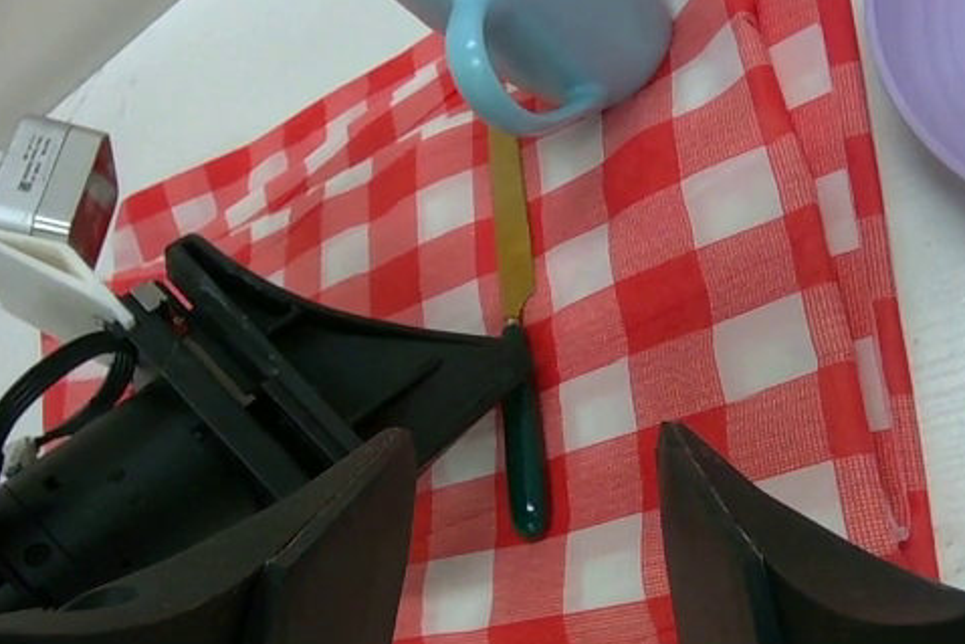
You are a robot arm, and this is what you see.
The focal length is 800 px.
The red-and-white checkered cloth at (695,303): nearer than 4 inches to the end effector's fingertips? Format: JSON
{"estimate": false}

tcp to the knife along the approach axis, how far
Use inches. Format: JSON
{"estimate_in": 3.6}

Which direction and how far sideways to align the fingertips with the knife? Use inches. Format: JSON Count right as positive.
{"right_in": -0.4}

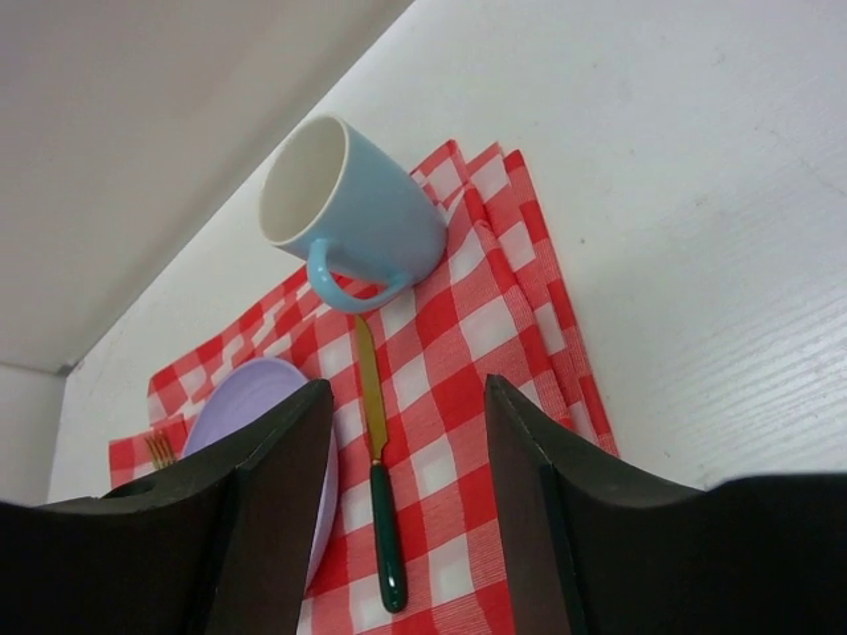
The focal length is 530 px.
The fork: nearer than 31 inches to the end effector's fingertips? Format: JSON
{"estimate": true}

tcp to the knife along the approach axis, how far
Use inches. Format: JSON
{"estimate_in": 0.2}

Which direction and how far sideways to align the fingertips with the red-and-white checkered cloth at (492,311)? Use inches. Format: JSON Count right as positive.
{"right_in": 1.7}

